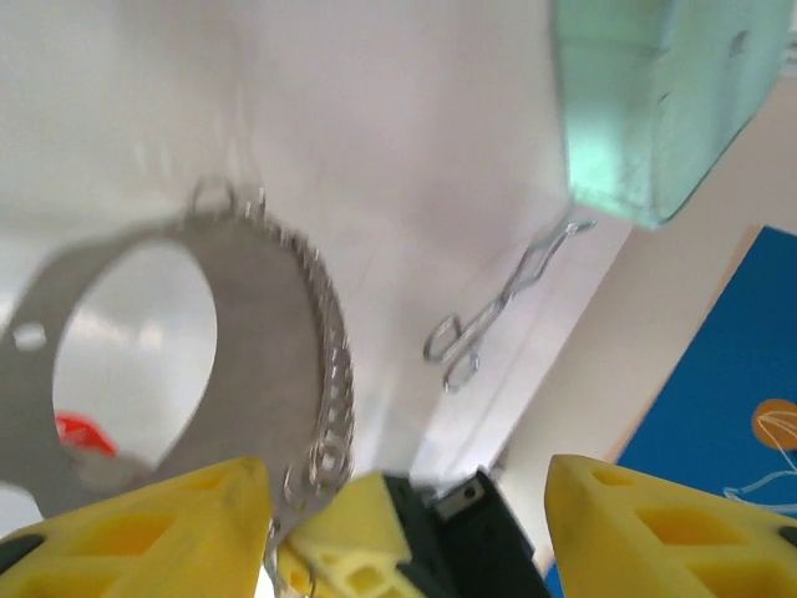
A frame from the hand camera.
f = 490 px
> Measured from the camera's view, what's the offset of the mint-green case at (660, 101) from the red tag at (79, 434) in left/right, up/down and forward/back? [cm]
right 35.2cm, up 21.1cm, forward 10.1cm
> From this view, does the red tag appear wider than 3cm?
no
